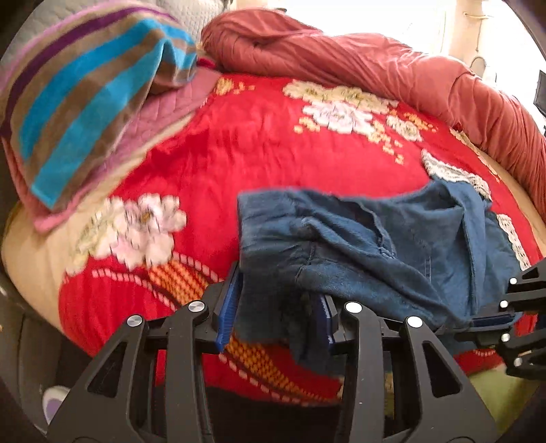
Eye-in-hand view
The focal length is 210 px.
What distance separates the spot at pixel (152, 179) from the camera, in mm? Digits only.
250
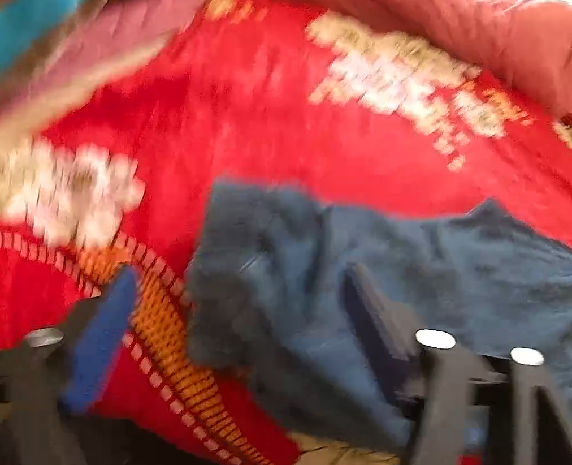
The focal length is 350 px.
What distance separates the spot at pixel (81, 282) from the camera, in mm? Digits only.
192
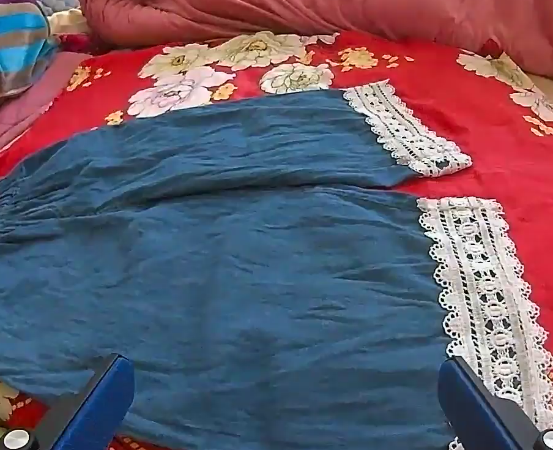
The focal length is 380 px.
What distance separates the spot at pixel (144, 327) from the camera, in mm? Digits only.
225
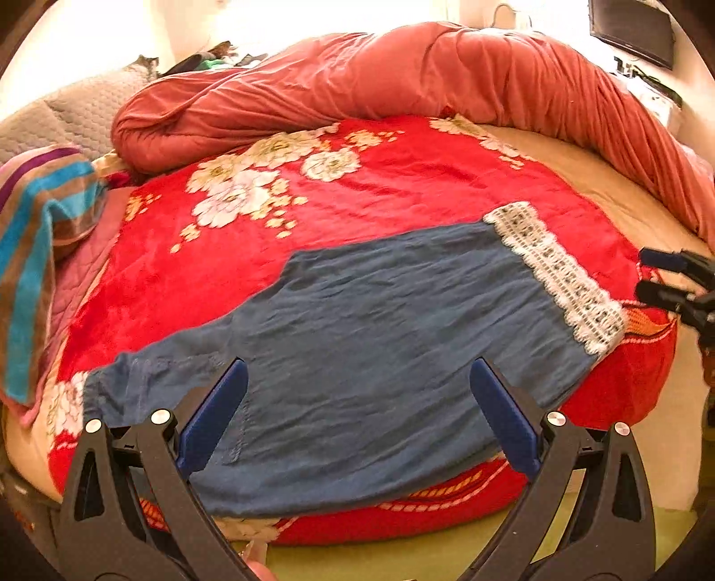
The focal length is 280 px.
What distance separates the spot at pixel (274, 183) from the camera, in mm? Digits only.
418
